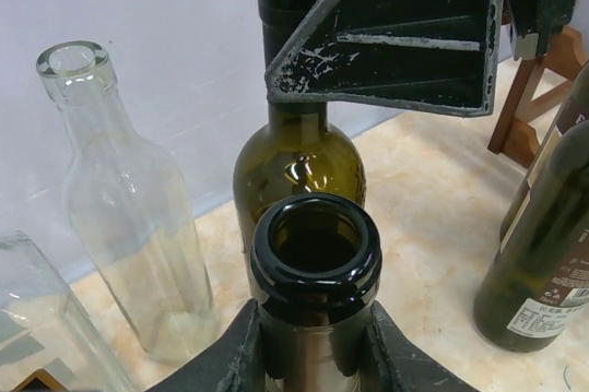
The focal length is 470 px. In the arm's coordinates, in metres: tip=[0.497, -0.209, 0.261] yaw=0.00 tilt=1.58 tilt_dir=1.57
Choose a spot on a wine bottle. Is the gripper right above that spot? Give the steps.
Wine bottle: pixel (315, 247)
Where the gripper would land: (315, 313)
Error right in the picture ≈ 0.001 m
Error up in the picture ≈ -0.006 m (measured in the arm's xy plane; from this camera angle, the point appears above the landing spot)
Picture right, in the arm's axes = (cos(yaw), sin(yaw)) = (cos(0.00), sin(0.00)) = (1.000, 0.000)
Picture up, in the arm's axes = (-sin(yaw), cos(yaw)) = (0.000, 1.000)
Move = error right × picture right + error up × picture up = 0.001 × (1.000, 0.000) + (-0.006) × (0.000, 1.000) = (0.001, -0.006) m
Target = tip + move = (0.497, -0.209) + (0.001, -0.006) = (0.498, -0.215) m
Length of the move = √(0.001² + (-0.006)²) = 0.006 m
Lined up (within 0.02 m)? 0.006 < 0.02, so yes
